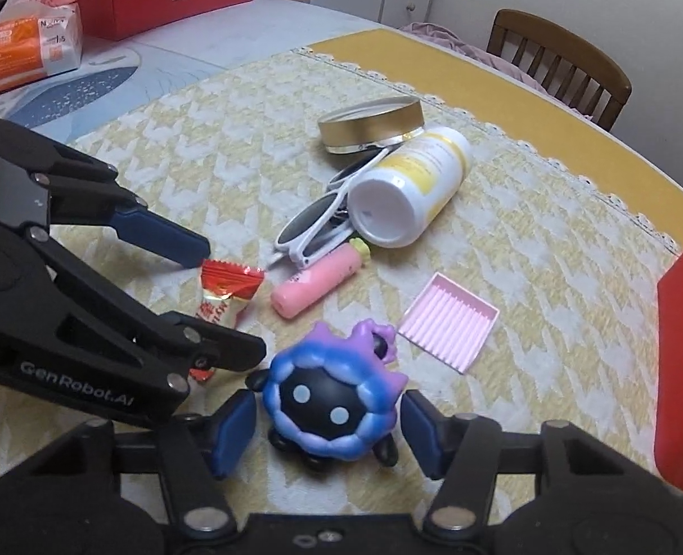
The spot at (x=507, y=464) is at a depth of 86 mm.
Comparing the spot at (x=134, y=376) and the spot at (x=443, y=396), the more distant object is the spot at (x=443, y=396).
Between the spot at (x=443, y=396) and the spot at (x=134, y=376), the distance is 142 mm.
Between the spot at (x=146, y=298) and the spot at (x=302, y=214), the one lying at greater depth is the spot at (x=302, y=214).
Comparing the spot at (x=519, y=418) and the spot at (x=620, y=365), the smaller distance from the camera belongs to the spot at (x=519, y=418).
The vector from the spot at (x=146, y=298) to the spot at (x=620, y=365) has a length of 280 mm.
